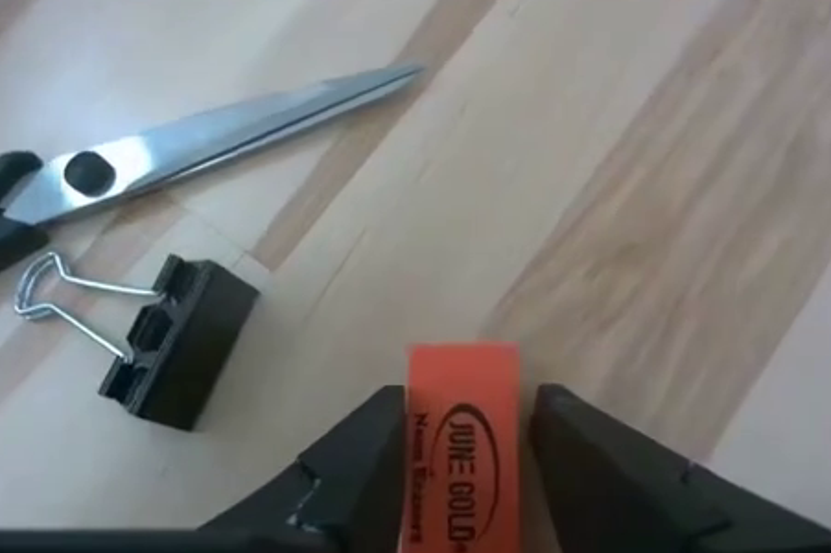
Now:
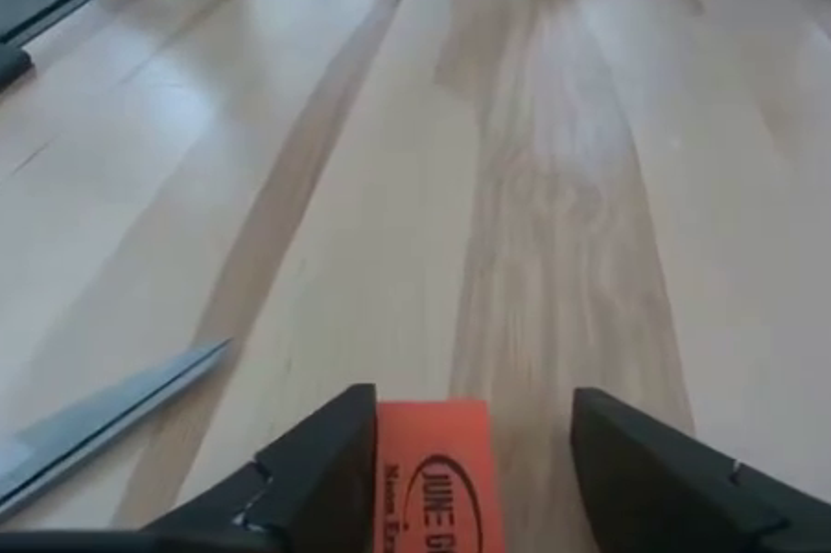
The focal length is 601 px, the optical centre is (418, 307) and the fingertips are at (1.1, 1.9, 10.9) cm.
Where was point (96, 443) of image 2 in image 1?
[291, 130]
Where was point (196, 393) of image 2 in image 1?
[382, 107]
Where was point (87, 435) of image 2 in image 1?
[287, 122]
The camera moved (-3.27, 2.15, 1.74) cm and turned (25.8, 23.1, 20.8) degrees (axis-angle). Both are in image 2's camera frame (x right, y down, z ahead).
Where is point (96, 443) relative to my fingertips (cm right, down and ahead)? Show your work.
Same point in image 1: (291, 130)
Lens distortion: small
Without the rotation = (291, 130) rotated by (-25.8, -23.1, -20.8) degrees = (-14, 516)
Disparity in x = -14 - 96 = -110 px
Pixels from centre = -14 - 418 = -432 px
Depth = (focal length * move right - pixels from centre * move ahead) / disparity = (601 * (-3.27) - (-432) * 1.74) / (-110) = (-1965.27 - (-751.68)) / (-110) = -1213.59 / (-110) = 11.0 cm
Right of the camera = (x - centre x) * depth / focal length = (96 - 418) * 11.0 / 601 = -5.9 cm
Down from the camera = (y - centre y) * depth / focal length = (443 - 307) * 11.0 / 601 = 2.5 cm
Offset = (right, down, depth) - fingertips = (-5.9, 2.5, 11.0) - (1.1, 1.9, 10.9) = (-7.0, 0.6, 0.1) cm
If I closed now, would that point be between the fingertips? no
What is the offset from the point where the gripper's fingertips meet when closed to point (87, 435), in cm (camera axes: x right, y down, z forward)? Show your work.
Same point in image 1: (287, 122)
Lens distortion: small
Without the rotation = (287, 122) rotated by (-25.8, -23.1, -20.8) degrees = (-21, 509)
Disparity in x = -21 - 87 = -108 px
Pixels from centre = -21 - 418 = -439 px
Depth = (focal length * move right - pixels from centre * move ahead) / disparity = (601 * (-3.27) - (-439) * 1.74) / (-108) = (-1965.27 - (-763.86)) / (-108) = -1201.41 / (-108) = 11.1 cm
Right of the camera = (x - centre x) * depth / focal length = (87 - 418) * 11.1 / 601 = -6.1 cm
Down from the camera = (y - centre y) * depth / focal length = (435 - 307) * 11.1 / 601 = 2.4 cm
Offset = (right, down, depth) - fingertips = (-6.1, 2.4, 11.1) - (1.1, 1.9, 10.9) = (-7.2, 0.5, 0.2) cm
If I closed now, would that point be between the fingertips? no
